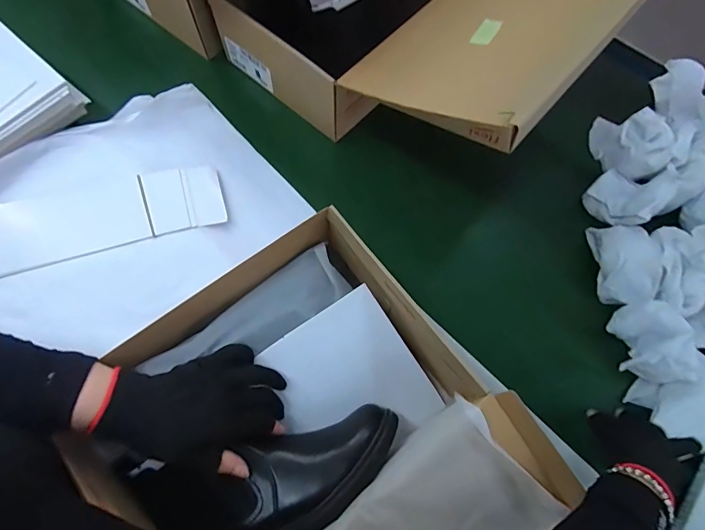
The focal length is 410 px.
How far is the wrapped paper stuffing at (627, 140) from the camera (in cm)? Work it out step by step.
Opposite edges: (588, 142), (675, 142)
Physical span ≈ 13.4 cm
Apparent span = 675 − 588 = 87 px
Depth = focal length × physical span ÷ apparent span = 410 × 13.4 ÷ 87 = 63.1 cm
